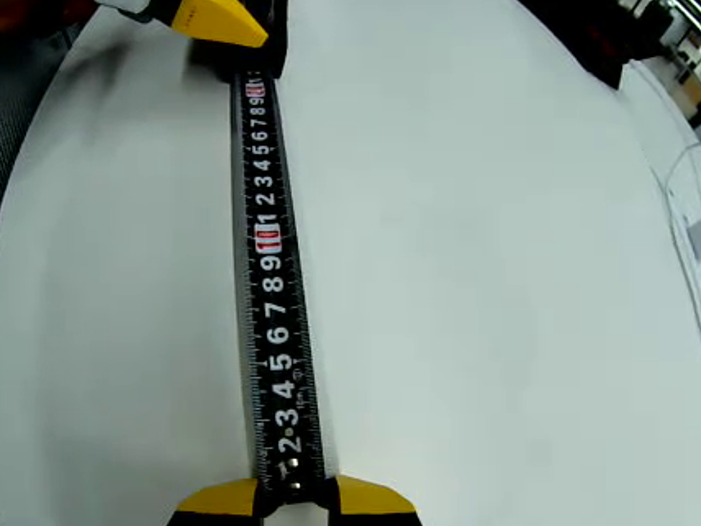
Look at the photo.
Are the camera and the spot at pixel column 441, row 489 less than 20 cm apart? Reply YES or NO.
YES

How far is the spot at pixel column 189, row 43 located from the spot at pixel column 421, row 228, in centimeters? Use a full sentence.
The vector from the spot at pixel column 189, row 43 to the spot at pixel column 421, row 228 has a length of 21.3 cm.

Work out how far the spot at pixel column 408, row 25 is from the camera's viewpoint. Answer in centimeters. Use a full sentence.
The spot at pixel column 408, row 25 has a depth from the camera of 24.8 cm.

